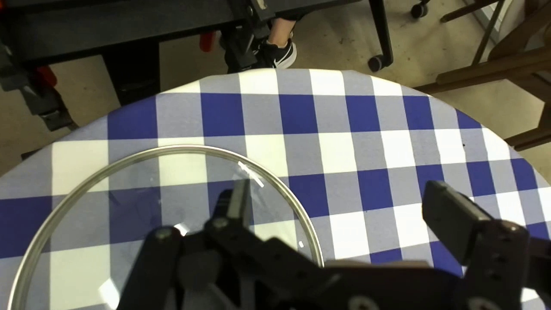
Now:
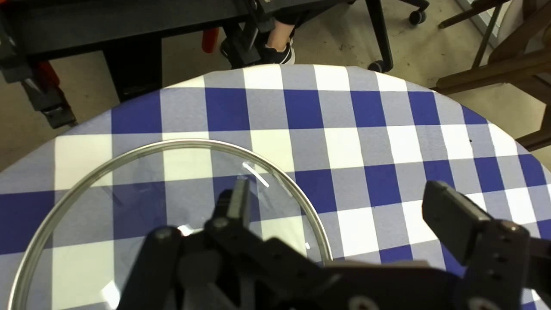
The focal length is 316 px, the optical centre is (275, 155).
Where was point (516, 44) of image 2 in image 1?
[517, 41]
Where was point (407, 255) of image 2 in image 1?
[397, 258]
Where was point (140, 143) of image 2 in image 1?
[136, 148]
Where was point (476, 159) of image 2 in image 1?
[468, 163]
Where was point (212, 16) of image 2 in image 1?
[208, 21]
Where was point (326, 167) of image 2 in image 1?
[319, 172]
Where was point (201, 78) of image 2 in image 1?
[197, 83]
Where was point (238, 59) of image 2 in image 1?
[234, 62]
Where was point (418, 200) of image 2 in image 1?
[410, 204]
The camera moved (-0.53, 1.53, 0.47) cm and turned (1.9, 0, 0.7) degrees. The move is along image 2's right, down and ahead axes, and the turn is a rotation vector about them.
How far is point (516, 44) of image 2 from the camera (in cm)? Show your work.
Match in image 1: (517, 41)
Lens distortion: small
With the camera's turn undone = (517, 41) rotated by (-1.9, 0, -0.7) degrees = (513, 50)
Parallax in y = 50 - 44 = 6 px, too small to triangulate
Estimated depth ≈ 90.0 cm
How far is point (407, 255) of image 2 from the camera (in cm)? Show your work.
Match in image 1: (397, 258)
Lens distortion: small
With the camera's turn undone = (397, 258) rotated by (-1.9, 0, -0.7) degrees = (400, 268)
Parallax in y = 268 - 255 = 13 px
Pixels from centre = 268 - 155 = 113 px
Depth = (focal length × move down - pixels from centre × move ahead) / parallax = (316 × 1.53 - 113 × 0.47) / 13 = (483.48 - 53.11) / 13 = 430.37 / 13 = 33.1 cm
